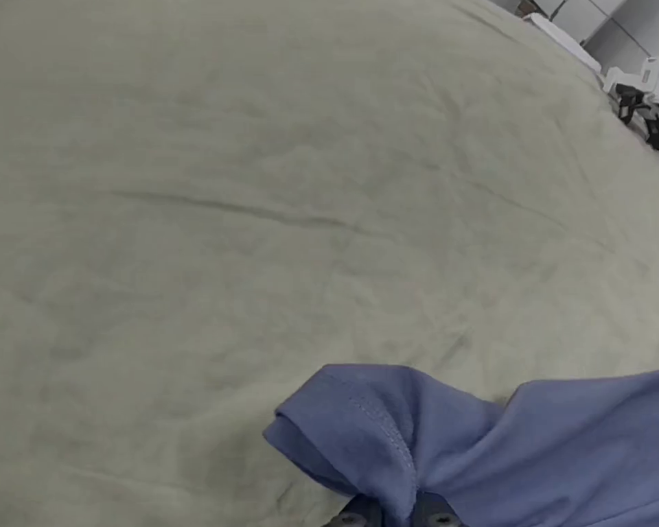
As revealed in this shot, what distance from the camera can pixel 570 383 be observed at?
18.1cm

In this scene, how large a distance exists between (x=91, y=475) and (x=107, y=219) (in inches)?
4.69

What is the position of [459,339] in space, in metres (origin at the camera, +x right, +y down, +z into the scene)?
(0.071, 0.041, 0.203)

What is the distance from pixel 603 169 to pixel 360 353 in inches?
18.21

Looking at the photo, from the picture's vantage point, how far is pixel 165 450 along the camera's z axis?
133 mm

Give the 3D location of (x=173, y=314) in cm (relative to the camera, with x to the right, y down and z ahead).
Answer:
(-7.0, 2.0, 16.5)

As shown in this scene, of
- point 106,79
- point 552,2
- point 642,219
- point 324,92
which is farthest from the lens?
point 552,2

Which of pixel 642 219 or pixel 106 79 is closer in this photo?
pixel 106 79

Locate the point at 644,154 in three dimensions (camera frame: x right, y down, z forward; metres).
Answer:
(0.612, -0.253, 0.592)

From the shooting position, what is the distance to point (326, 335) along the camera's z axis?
181mm

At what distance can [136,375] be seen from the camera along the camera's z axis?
0.15 metres

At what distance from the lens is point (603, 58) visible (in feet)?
9.07

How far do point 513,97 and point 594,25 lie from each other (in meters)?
3.72

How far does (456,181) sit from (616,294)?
183mm

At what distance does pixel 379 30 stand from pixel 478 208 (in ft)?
0.88

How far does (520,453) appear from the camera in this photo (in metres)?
0.15

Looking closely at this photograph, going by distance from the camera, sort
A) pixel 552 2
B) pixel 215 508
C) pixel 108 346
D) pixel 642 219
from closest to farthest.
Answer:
pixel 215 508 < pixel 108 346 < pixel 642 219 < pixel 552 2

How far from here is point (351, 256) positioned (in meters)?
0.21

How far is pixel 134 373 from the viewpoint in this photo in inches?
5.76

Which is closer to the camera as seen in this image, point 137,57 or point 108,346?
point 108,346

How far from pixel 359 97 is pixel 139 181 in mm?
185

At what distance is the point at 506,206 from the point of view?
0.29 meters

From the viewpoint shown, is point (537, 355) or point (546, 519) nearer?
point (546, 519)
